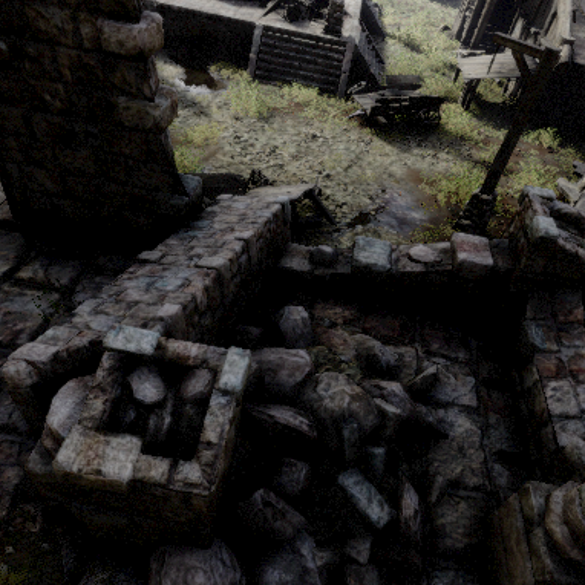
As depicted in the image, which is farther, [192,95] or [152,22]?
[192,95]

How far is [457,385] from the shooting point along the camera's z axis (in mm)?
7477

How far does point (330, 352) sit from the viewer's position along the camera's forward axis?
298 inches

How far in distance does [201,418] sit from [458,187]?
14.0 metres

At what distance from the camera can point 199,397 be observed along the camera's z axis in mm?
4532

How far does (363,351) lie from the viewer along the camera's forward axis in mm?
7676

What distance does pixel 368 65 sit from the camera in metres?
20.7

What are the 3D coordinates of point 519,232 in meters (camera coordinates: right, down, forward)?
(3.67, -0.94, 7.91)

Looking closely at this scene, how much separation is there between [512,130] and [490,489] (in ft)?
30.6

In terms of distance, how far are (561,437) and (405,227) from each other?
8.78 meters

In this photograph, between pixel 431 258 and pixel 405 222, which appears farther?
pixel 405 222

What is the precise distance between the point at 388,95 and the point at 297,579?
18.1 m

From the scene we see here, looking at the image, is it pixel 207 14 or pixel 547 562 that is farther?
pixel 207 14

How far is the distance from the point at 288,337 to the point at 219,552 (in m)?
3.38

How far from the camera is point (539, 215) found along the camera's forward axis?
7474mm

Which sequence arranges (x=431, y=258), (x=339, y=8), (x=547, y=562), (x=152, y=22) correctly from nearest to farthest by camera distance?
(x=547, y=562) → (x=152, y=22) → (x=431, y=258) → (x=339, y=8)

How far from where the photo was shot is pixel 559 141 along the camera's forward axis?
19.9 m

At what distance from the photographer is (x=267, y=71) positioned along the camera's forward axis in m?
20.4

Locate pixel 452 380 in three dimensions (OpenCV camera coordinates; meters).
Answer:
(2.52, 1.40, 7.53)

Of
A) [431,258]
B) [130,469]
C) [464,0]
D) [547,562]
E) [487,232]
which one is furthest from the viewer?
[464,0]

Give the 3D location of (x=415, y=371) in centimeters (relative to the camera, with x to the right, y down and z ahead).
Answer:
(195, 126, 758)

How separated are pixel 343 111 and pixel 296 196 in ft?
28.3

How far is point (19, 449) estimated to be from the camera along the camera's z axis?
581 cm
